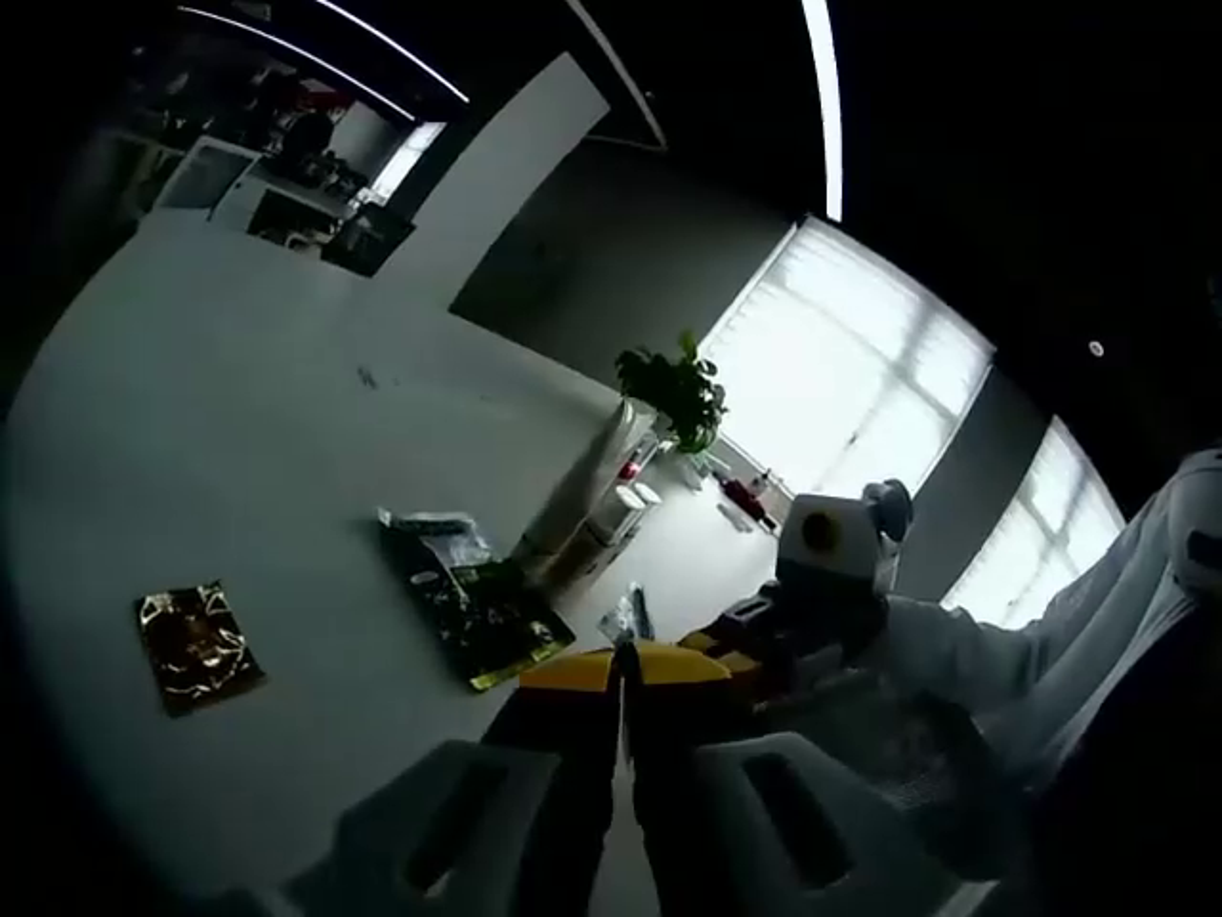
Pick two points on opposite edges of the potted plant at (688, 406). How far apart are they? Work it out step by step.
True span ~ 33.2 cm
Opposite edges: (648, 350), (711, 439)
Span in pixels = sqrt((711 - 648)**2 + (439 - 350)**2) = 109 px
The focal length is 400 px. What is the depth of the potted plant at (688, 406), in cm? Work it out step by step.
Depth = focal length * true span / span in pixels = 400 * 33.2 / 109 = 121.8 cm
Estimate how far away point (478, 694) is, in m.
0.208
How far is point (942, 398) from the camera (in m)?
2.039
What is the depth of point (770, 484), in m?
1.749
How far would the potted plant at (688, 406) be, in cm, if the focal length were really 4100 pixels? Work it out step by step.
Depth = focal length * true span / span in pixels = 4100 * 33.2 / 109 = 1248.8 cm
